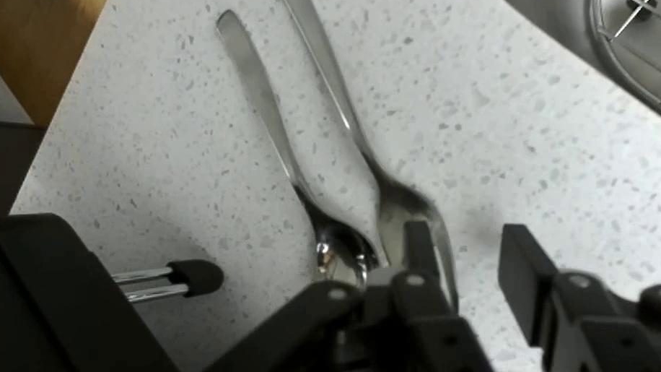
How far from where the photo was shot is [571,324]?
0.355ft

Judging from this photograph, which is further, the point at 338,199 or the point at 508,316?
the point at 338,199

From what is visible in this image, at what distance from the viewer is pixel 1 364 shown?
0.154 meters

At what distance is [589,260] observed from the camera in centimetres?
16.3

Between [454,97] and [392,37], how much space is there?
0.116ft

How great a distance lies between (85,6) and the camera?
6.289ft

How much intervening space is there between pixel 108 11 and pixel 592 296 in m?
0.283

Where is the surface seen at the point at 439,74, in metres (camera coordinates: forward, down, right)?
(0.193, -0.041, 0.040)

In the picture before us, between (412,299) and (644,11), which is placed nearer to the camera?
(412,299)

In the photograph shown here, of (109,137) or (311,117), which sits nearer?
(311,117)

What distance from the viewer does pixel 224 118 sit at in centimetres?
25.2

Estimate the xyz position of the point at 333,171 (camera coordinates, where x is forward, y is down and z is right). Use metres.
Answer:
(0.218, -0.006, 0.001)

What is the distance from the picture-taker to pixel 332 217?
0.712 feet

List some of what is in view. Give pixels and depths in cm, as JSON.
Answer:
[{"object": "larger spoon", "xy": [325, 53], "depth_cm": 22.0}, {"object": "smaller spoon", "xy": [260, 92], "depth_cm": 23.7}]

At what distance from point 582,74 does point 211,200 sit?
170mm

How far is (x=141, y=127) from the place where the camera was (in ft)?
0.932

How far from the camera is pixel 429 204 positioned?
194 millimetres

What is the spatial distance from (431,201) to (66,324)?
129 millimetres
